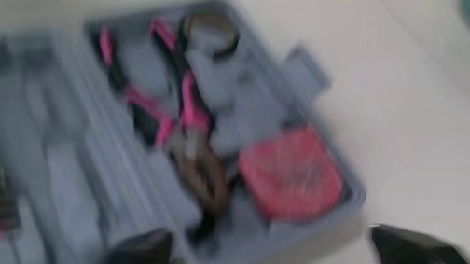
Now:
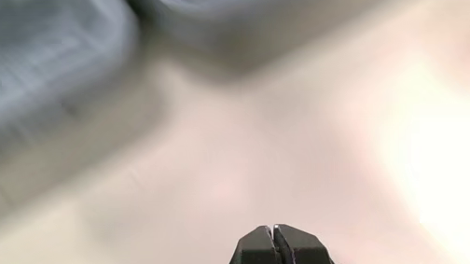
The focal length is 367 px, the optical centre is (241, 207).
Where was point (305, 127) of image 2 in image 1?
out of view
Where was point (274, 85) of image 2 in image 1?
[343, 259]
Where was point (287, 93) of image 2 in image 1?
out of view
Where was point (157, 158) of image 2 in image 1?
out of view
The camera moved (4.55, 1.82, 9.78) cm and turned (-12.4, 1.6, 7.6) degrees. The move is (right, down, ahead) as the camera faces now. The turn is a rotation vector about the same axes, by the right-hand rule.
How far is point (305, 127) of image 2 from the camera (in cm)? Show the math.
Same point in image 1: out of view, so can't triangulate
Estimated depth ≈ 12.9 cm
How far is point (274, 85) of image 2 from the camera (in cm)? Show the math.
Same point in image 1: (343, 259)
Lens distortion: small
Without the rotation = (343, 259) rotated by (12.4, -1.6, -7.6) degrees = (332, 166)
Disparity in y = 166 - 85 = 81 px
Pixels from centre = 166 - 207 = -41 px
Depth = (focal length * move down - pixels from centre * move ahead) / disparity = (367 * 1.82 - (-41) * 9.78) / 81 = (667.94 - (-400.98)) / 81 = 1068.92 / 81 = 13.2 cm
